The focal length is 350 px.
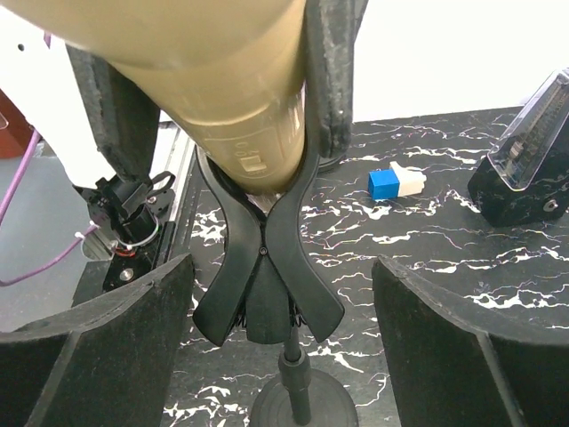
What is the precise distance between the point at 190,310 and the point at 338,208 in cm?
26.5

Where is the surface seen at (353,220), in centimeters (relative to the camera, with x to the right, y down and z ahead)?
(10.4, 0.5, 52.9)

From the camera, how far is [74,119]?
378mm

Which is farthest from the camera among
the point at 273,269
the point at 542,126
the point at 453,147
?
the point at 453,147

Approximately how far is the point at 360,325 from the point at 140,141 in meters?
0.40

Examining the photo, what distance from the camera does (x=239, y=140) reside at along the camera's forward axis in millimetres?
78

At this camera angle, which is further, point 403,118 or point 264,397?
point 403,118

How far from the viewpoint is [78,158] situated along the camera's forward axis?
401 millimetres

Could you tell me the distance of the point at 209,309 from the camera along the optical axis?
120mm

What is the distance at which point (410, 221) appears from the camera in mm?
516

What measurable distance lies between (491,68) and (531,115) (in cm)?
30.4

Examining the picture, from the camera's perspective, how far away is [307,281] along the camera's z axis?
0.12 meters

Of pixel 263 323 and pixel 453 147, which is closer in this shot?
pixel 263 323

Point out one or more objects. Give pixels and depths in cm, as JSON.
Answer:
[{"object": "pole", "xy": [298, 383], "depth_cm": 26.8}, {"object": "clip", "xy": [265, 268], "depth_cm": 12.1}]

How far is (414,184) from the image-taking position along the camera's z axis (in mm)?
533

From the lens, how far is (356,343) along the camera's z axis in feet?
1.34

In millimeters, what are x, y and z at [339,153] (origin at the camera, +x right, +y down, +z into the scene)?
(10, -12, 66)

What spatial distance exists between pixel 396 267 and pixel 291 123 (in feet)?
0.23
